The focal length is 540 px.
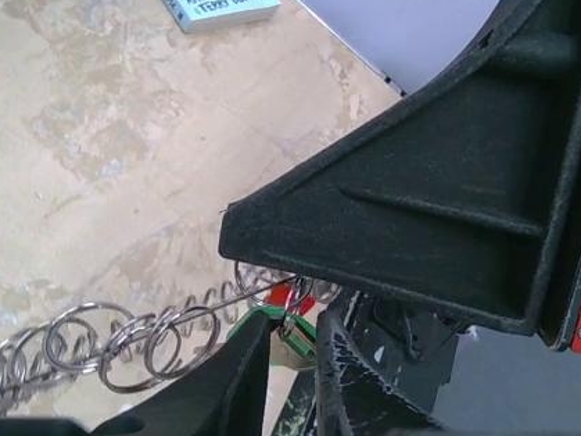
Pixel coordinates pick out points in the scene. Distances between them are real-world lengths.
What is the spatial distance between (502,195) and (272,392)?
0.358 meters

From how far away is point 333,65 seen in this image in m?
0.678

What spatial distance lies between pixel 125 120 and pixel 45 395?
0.781ft

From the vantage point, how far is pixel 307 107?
61.8cm

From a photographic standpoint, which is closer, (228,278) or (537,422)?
(228,278)

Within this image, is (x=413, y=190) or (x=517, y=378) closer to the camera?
(x=413, y=190)

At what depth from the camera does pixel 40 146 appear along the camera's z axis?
1.423 feet

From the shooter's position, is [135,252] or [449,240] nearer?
[449,240]

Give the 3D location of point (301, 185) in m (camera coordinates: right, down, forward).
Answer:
(0.003, -0.008, 0.136)

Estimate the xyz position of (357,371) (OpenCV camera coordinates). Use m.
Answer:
(0.012, 0.028, 0.096)

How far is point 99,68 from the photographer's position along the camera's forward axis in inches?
19.40

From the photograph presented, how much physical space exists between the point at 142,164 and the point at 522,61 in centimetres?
39.9

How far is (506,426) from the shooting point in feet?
1.809

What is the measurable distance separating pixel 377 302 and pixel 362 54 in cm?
39.9

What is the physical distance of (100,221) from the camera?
0.431 meters

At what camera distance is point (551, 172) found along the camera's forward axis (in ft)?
0.383

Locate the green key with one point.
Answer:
(298,339)

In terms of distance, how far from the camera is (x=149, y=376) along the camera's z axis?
0.398 metres
